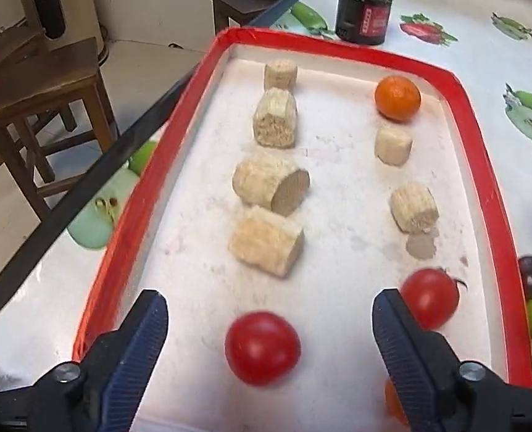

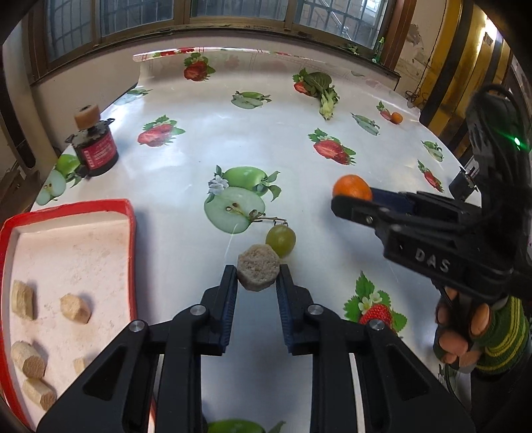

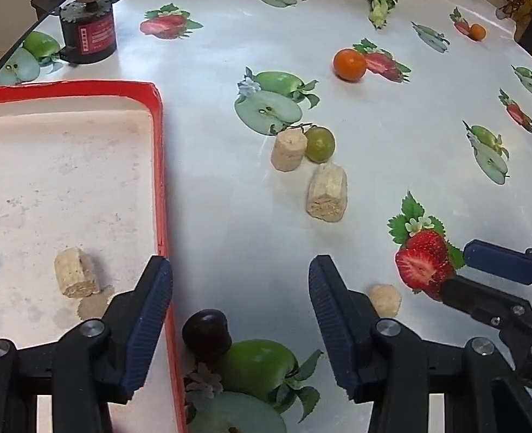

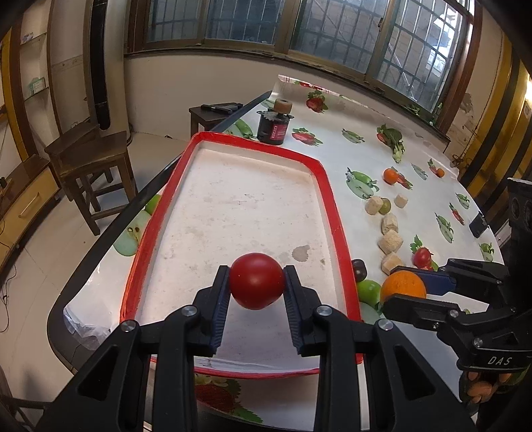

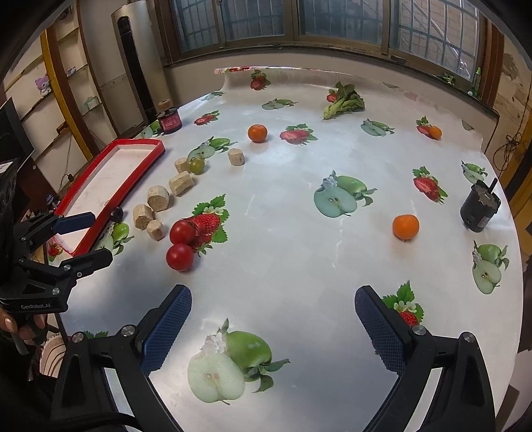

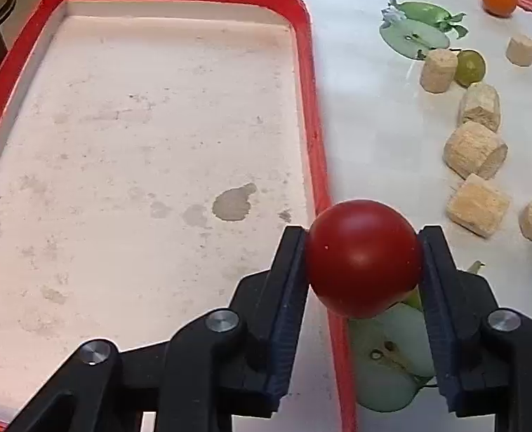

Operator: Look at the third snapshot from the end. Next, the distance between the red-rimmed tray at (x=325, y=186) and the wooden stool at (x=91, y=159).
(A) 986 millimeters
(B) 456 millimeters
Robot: A
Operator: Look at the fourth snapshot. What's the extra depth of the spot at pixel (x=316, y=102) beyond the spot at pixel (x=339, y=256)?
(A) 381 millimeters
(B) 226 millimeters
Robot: A
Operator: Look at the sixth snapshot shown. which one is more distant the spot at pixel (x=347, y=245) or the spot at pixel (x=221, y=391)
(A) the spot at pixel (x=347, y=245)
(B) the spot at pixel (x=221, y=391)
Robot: A
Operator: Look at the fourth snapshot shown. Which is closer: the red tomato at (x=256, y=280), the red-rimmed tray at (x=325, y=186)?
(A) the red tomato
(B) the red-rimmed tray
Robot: A
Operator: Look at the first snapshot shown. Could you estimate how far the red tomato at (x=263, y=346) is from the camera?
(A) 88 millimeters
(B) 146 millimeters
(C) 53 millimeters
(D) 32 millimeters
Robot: B
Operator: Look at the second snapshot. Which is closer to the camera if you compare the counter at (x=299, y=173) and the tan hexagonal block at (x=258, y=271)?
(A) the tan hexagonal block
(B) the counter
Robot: A
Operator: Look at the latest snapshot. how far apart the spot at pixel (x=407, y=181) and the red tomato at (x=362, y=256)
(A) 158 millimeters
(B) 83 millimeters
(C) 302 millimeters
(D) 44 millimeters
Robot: A
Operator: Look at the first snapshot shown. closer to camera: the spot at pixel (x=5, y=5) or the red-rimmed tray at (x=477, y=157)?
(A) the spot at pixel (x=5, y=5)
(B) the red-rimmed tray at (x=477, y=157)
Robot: B
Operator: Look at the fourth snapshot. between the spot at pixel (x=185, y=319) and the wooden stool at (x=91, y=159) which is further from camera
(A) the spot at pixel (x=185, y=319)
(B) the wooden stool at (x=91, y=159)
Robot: B
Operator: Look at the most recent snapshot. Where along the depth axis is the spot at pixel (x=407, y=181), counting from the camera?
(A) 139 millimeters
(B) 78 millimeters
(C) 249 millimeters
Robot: C
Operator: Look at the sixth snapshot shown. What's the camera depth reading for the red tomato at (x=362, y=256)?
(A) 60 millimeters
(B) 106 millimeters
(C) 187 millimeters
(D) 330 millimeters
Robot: B
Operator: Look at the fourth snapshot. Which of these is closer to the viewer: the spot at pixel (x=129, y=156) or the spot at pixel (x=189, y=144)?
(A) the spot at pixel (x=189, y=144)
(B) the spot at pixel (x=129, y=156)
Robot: A
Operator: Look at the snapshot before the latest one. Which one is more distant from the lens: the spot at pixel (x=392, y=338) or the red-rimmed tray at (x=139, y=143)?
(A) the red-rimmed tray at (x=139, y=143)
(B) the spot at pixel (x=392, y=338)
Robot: A
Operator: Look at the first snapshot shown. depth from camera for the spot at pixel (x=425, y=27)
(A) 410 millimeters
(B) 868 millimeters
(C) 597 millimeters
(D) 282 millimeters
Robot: A
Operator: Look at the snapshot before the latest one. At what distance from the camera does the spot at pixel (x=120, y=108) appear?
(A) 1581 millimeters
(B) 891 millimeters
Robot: A
